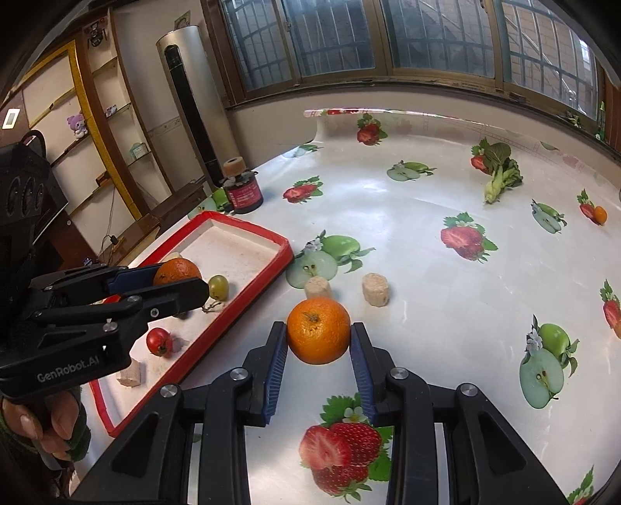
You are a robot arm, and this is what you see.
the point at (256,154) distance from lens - 1.93m.
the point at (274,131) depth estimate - 1.61m.
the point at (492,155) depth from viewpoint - 0.33m.
